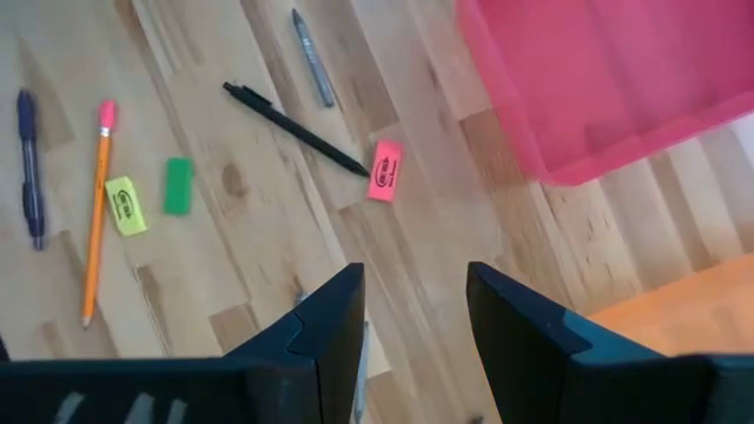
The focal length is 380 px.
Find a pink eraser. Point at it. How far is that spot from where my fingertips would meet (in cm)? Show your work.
Where the fingertips would meet: at (421, 278), depth ≈ 10.9 cm
Pink eraser: at (385, 169), depth ≈ 31.9 cm
Forward = object depth - fingertip depth = 31.9 - 10.9 = 21.0 cm
Right of the fingertips ≈ -0.9 cm
Down from the fingertips ≈ -5.5 cm
Straight-line distance = sqrt(forward^2 + right^2 + down^2) = sqrt(21.0^2 + (-0.9)^2 + (-5.5)^2) = 21.7 cm
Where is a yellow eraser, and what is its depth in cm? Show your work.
Pixel: (124, 203)
Edge pixels: (116, 178), (134, 235)
Size in the image = sqrt((134 - 116)^2 + (235 - 178)^2) = 60 px
Actual size ≈ 5.1 cm
Distance = focal length * actual size / size in the image = 380 * 5.1 / 60 = 32.3 cm
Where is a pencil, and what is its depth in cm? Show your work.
Pixel: (98, 212)
Edge pixels: (88, 323), (108, 102)
Size in the image = sqrt((108 - 88)^2 + (323 - 102)^2) = 222 px
Actual size ≈ 19.5 cm
Distance = focal length * actual size / size in the image = 380 * 19.5 / 222 = 33.4 cm
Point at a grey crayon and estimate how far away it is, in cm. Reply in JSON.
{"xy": [313, 58], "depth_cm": 32.0}
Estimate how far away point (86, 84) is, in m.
0.329
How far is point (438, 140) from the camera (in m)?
0.323
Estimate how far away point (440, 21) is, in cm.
32.0
